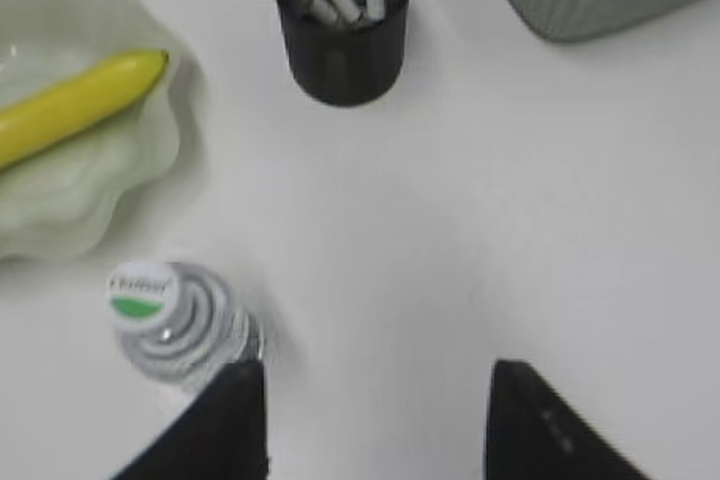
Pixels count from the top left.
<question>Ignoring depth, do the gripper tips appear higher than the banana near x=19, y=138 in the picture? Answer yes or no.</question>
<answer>No.</answer>
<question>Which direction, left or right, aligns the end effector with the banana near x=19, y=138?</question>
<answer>left</answer>
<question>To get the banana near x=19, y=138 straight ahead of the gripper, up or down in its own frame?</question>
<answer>down</answer>
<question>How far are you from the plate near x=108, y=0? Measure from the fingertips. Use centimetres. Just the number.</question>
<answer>44.0</answer>
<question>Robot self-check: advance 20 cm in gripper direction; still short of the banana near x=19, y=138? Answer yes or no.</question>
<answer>Yes.</answer>
